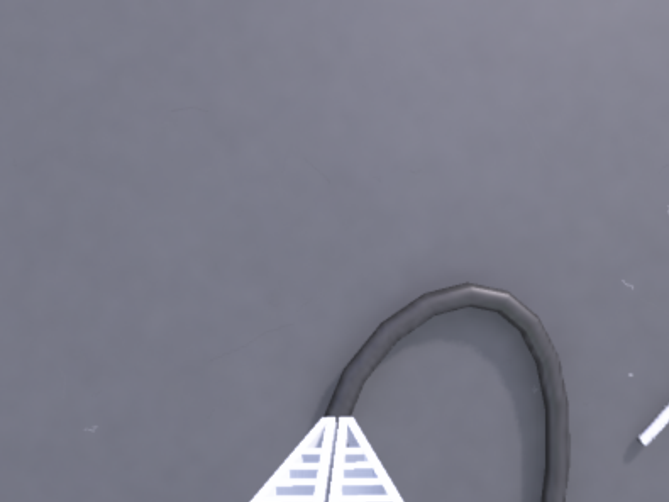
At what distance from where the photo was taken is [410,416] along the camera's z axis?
0.620 ft

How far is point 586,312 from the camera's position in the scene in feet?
0.65

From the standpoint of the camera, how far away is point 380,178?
0.625 ft

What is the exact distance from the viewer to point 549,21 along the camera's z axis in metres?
0.20

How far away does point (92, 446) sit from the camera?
0.18 m

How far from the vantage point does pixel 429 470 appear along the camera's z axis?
0.620 feet

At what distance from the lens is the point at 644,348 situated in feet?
0.66

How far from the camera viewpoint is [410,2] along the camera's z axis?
0.19 meters

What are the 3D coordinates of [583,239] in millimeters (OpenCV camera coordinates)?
(69, -3, 199)

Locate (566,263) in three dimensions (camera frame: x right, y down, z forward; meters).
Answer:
(0.064, 0.004, 0.198)

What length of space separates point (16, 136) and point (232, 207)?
0.171 ft

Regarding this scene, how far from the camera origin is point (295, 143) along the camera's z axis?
7.39 inches

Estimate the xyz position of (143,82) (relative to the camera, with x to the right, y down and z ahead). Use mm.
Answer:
(-46, -41, 183)

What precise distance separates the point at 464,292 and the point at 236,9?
0.09 metres
